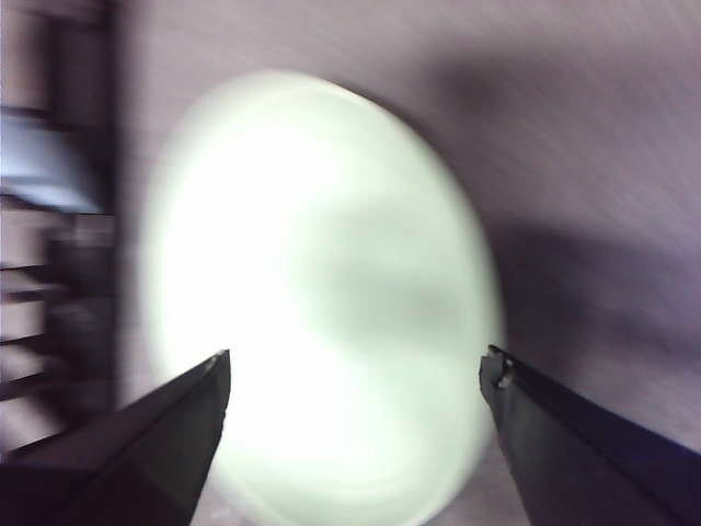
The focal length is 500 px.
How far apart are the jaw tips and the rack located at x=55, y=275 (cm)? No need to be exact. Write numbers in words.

Thirty-three centimetres.

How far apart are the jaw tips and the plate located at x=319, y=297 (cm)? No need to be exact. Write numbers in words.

Ten centimetres.

